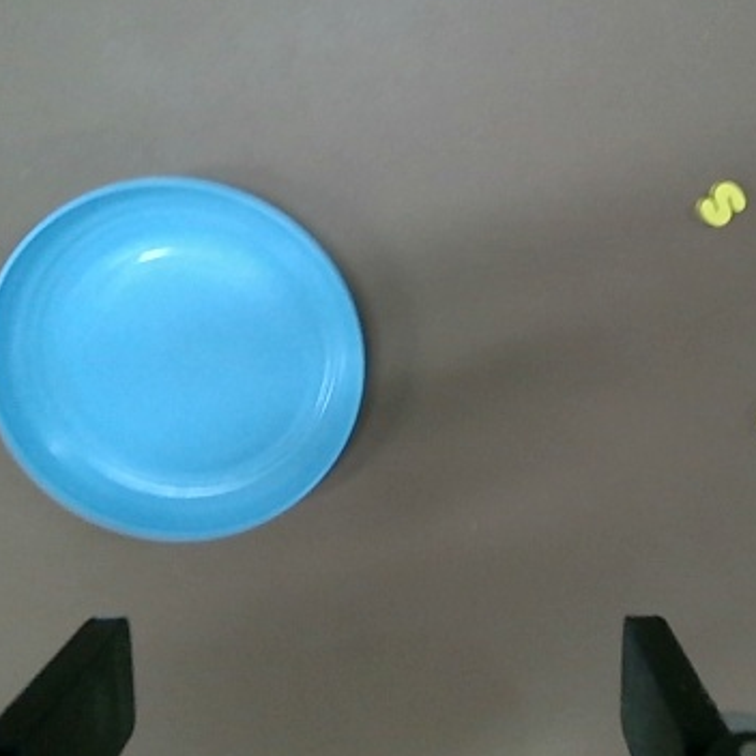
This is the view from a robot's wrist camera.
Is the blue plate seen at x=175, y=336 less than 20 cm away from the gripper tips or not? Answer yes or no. no
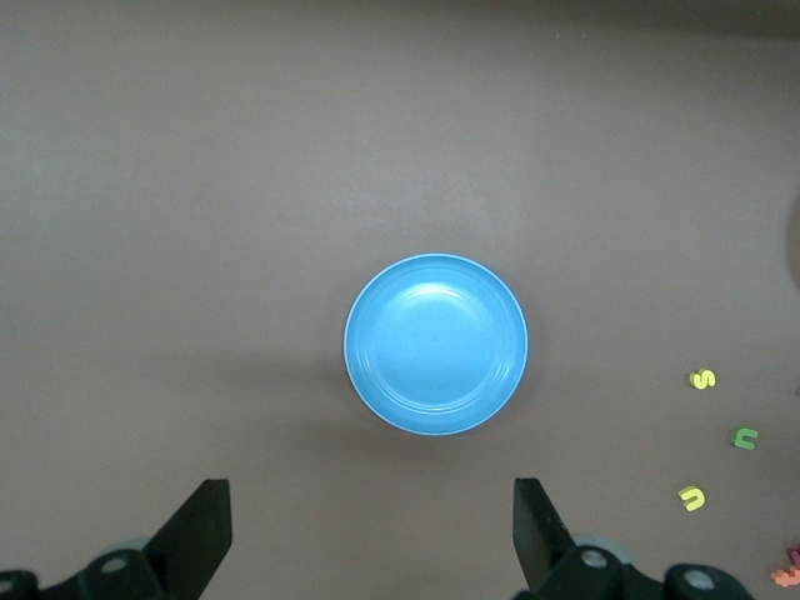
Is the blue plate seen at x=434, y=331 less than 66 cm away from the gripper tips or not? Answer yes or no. yes
